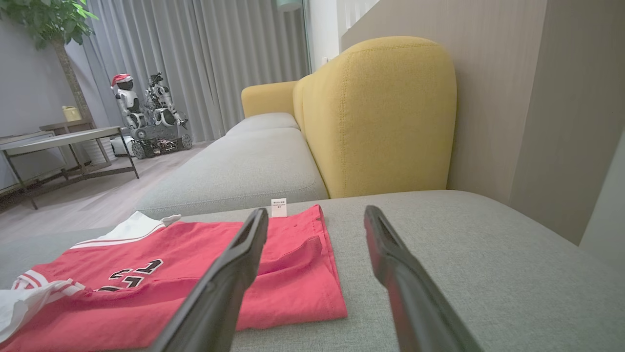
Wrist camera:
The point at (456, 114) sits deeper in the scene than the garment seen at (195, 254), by 27.1 cm.
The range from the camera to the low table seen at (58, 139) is 163.9 cm.
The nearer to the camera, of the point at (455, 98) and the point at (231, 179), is the point at (455, 98).
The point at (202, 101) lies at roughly 345.5 cm from the camera.
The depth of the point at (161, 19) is 303.0 cm.
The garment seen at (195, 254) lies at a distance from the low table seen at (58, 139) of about 216.7 cm.
